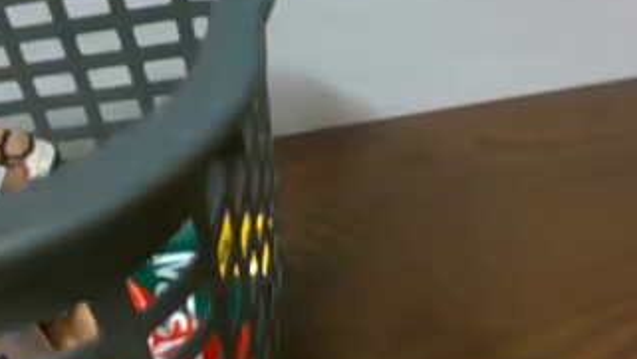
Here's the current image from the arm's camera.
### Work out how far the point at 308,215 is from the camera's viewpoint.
It's roughly 56.2 centimeters from the lens.

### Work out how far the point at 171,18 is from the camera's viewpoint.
It's roughly 36.1 centimeters from the lens.

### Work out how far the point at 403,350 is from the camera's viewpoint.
It's roughly 42.5 centimeters from the lens.

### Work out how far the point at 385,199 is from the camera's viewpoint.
It's roughly 56.3 centimeters from the lens.

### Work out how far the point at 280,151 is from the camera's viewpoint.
It's roughly 65.7 centimeters from the lens.

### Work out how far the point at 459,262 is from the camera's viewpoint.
It's roughly 48.4 centimeters from the lens.

